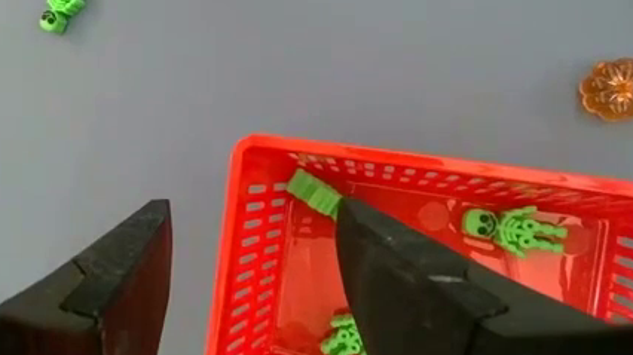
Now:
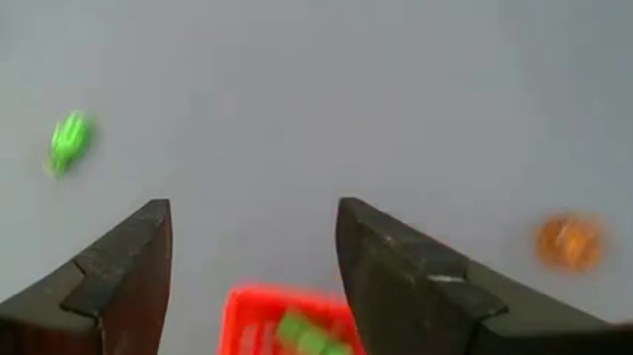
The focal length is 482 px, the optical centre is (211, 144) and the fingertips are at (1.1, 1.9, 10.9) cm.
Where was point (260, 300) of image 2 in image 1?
[270, 147]
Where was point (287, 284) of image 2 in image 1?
[300, 135]
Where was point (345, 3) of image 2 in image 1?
out of view
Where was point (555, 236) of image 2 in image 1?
[601, 87]
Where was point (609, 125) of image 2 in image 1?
out of view
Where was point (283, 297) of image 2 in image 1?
[294, 147]
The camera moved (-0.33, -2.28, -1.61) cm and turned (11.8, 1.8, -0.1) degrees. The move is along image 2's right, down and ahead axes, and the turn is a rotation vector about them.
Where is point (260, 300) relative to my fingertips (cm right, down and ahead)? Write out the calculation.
In image 1: (270, 147)
Lens distortion: small
Without the rotation = (270, 147) rotated by (-11.8, -1.8, 0.1) degrees = (256, 248)
Disparity in y = 248 − 300 = -52 px
Pixels from centre = 248 − 144 = 104 px
Depth = (focal length × move down − pixels from centre × move ahead) ÷ disparity = (482 × (-2.28) − 104 × (-1.61)) ÷ (-52) = (-1098.96 − (-167.44)) ÷ (-52) = -931.52 ÷ (-52) = 17.9 cm
Right of the camera = (x − centre x) × depth ÷ focal length = (260 − 211) × 17.9 ÷ 482 = 1.8 cm
Down from the camera = (y − centre y) × depth ÷ focal length = (300 − 144) × 17.9 ÷ 482 = 5.8 cm
From the fingertips = (right, down, depth) − fingertips = (1.8, 5.8, 17.9) − (1.1, 1.9, 10.9) = (0.7, 3.9, 7.0) cm
Between the fingers? no
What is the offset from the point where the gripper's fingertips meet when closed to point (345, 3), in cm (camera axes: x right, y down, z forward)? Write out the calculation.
In image 1: out of view, so can't triangulate
Estimated depth ≈ 25.8 cm
Right of the camera = (x − centre x) × depth ÷ focal length = (345 − 211) × 25.8 ÷ 482 = 7.2 cm
Down from the camera = (y − centre y) × depth ÷ focal length = (3 − 144) × 25.8 ÷ 482 = -7.5 cm
From the fingertips = (right, down, depth) − fingertips = (7.2, -7.5, 25.8) − (1.1, 1.9, 10.9) = (6.1, -9.4, 14.9) cm
Between the fingers? no
